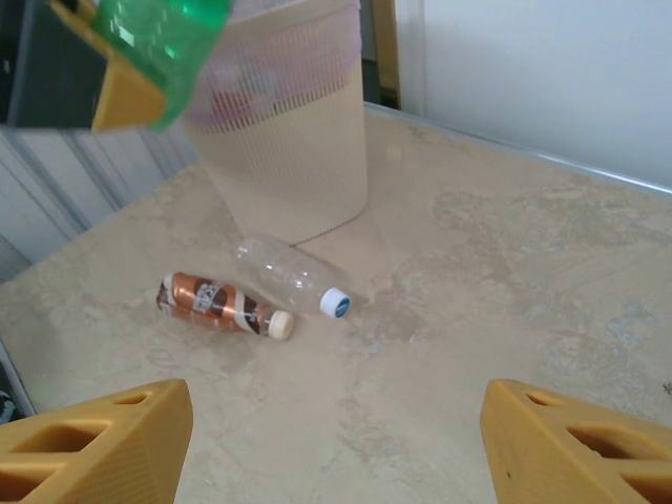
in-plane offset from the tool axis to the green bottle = left: 9.2 cm, then up: 7.5 cm
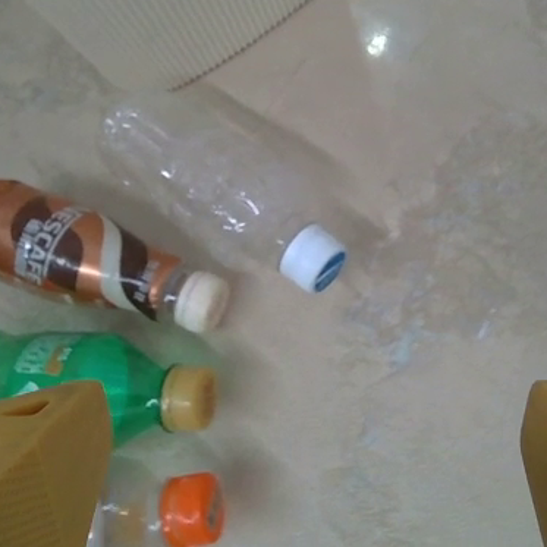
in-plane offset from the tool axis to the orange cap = left: 5.5 cm, then down: 15.6 cm
